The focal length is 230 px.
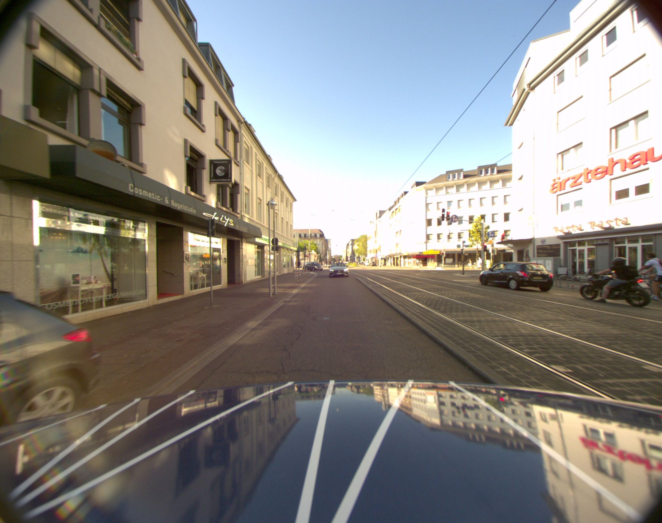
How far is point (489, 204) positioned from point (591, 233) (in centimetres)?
3041

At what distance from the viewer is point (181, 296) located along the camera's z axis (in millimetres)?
9681

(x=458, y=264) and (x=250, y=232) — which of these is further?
(x=458, y=264)

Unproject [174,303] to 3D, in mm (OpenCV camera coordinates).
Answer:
(-6198, 1528, 9108)

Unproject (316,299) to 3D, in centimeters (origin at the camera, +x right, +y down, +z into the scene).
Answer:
(-73, 162, 1071)

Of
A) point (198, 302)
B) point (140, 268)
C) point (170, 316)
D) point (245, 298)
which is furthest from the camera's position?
point (245, 298)

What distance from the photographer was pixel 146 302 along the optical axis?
7.84 m

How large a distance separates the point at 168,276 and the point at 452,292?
13.0m

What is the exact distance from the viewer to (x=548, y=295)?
455 inches

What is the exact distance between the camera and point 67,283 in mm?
5980

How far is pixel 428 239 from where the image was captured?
46.3 meters

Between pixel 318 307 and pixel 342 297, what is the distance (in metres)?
2.22

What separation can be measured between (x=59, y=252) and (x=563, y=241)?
26357 millimetres

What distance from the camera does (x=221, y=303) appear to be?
30.6 ft

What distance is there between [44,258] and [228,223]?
5.82 meters

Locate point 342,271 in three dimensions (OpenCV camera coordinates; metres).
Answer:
(0.94, 0.66, 22.41)

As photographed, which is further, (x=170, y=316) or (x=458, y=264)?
(x=458, y=264)

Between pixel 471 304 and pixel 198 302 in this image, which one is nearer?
pixel 471 304

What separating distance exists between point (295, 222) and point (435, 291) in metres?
27.7

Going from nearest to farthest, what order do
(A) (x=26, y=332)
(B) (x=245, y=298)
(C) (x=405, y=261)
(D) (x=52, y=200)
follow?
1. (A) (x=26, y=332)
2. (D) (x=52, y=200)
3. (B) (x=245, y=298)
4. (C) (x=405, y=261)

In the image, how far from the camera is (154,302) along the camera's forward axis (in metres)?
8.25

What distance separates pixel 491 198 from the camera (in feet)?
137

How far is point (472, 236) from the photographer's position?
40.1 meters
